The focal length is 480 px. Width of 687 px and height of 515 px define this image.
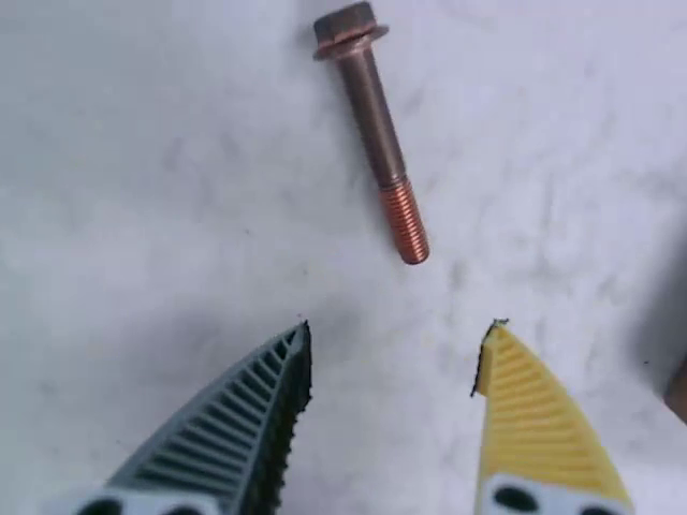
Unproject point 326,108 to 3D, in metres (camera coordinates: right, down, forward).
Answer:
(-0.005, -0.046, 0.146)

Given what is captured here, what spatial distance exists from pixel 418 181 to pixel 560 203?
0.049 metres

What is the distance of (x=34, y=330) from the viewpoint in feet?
0.520

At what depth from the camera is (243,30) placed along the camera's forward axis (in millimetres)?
138

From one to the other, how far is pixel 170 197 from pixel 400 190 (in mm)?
71

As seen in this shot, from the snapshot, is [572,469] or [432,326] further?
[432,326]

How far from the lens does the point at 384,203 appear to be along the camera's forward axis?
0.149 meters

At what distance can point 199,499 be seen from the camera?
77 mm

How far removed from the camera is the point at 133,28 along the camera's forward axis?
5.33 inches

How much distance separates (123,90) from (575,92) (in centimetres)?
13.6

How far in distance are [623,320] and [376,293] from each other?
3.60 inches

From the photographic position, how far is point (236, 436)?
0.090m

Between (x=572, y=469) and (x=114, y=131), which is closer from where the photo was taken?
(x=572, y=469)

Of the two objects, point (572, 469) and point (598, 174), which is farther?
point (598, 174)

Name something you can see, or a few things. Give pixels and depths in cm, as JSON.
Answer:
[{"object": "copper bolt", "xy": [370, 101], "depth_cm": 13.7}]

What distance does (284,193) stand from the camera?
0.153 m

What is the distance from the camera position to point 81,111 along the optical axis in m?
0.140

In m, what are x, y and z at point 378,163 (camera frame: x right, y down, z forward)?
(0.010, -0.029, 0.144)
